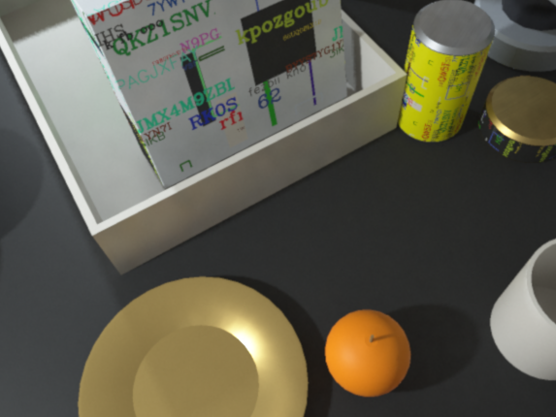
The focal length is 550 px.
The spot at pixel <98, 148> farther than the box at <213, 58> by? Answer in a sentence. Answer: I'd say 10.9 cm.
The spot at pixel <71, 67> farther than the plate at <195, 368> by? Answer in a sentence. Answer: I'd say 17.8 cm.
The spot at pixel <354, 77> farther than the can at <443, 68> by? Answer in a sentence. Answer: I'd say 11.1 cm.
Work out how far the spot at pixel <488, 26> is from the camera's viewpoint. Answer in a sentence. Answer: The spot at pixel <488, 26> sits about 44.9 cm away.
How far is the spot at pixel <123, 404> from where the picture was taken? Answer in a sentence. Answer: I'd say 42.4 cm.
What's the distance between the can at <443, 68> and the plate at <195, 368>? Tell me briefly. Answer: Straight line: 31.6 cm.
